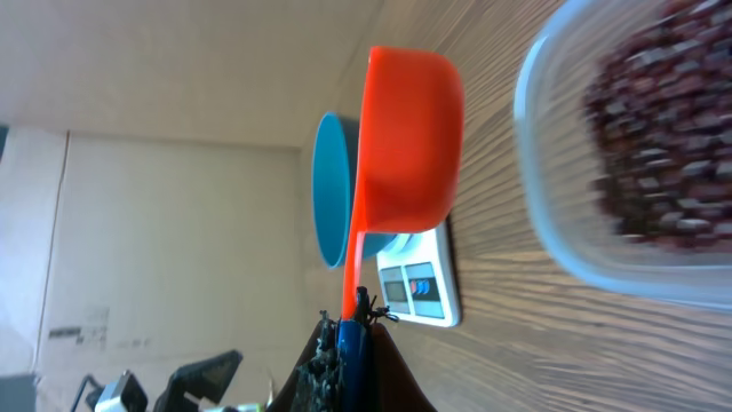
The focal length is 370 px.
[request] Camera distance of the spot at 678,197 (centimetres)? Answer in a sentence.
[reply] Its depth is about 14 cm.
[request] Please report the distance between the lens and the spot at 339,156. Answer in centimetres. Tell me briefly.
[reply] Depth: 46 cm.
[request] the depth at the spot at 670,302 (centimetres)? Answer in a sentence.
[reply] Its depth is about 18 cm.
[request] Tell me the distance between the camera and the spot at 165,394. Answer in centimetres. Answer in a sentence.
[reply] I'd estimate 42 cm.
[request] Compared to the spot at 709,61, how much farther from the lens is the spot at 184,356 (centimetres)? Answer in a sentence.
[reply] It's 93 cm deeper.
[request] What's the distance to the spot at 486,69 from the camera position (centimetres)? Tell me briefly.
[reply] Maybe 31 cm.
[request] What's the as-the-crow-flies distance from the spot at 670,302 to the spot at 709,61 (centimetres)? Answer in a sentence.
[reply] My estimate is 11 cm.
